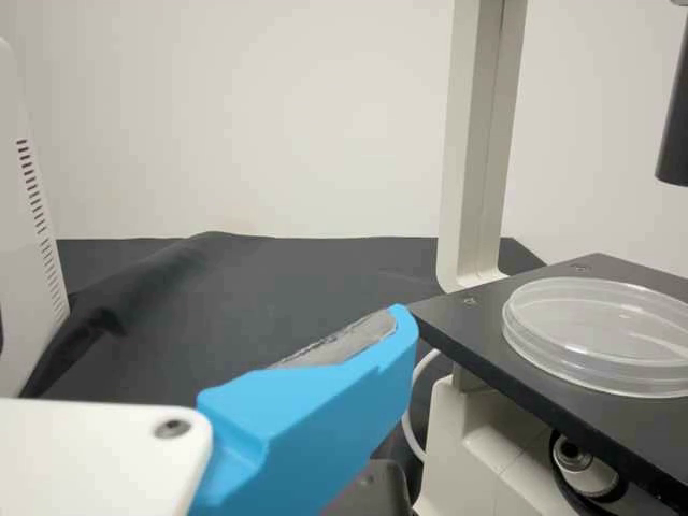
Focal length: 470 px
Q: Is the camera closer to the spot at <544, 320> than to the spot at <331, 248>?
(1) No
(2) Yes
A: 2
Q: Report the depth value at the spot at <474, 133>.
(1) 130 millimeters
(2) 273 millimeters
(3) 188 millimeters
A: 2
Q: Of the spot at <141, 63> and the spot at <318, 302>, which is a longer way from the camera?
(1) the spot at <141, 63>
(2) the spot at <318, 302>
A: 1
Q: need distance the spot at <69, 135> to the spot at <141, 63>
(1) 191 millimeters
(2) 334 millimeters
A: 1
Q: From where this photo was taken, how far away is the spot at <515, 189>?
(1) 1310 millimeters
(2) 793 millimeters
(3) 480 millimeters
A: 2
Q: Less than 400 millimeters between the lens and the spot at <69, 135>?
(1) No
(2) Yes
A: 1
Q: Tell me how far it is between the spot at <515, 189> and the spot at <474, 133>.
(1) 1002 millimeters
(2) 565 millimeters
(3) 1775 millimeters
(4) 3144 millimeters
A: 2
